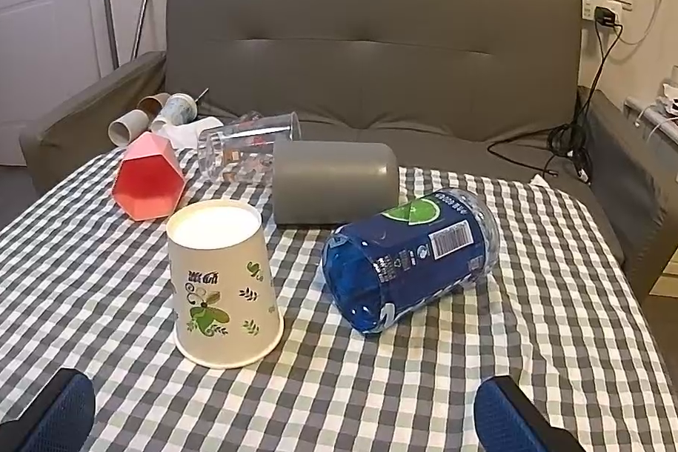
> Would a stick that only spans the distance from the camera to the pink hexagonal cup located at (x=148, y=184) be long enough to touch the blue bottle located at (x=407, y=257) from the camera?
yes
> If the pink hexagonal cup located at (x=148, y=184) and the grey cup located at (x=336, y=181) traded places, would the grey cup located at (x=336, y=181) end up to the left or right of the pink hexagonal cup located at (x=148, y=184)?
left
> Cropping away the upper part of the picture bit by bit, which of the pink hexagonal cup located at (x=148, y=184) or the blue bottle located at (x=407, y=257) is the last to remain?
the blue bottle
> If this photo were rotated a quarter turn counterclockwise, would the grey cup located at (x=336, y=181) end up above or below the pink hexagonal cup located at (x=148, y=184)?
above
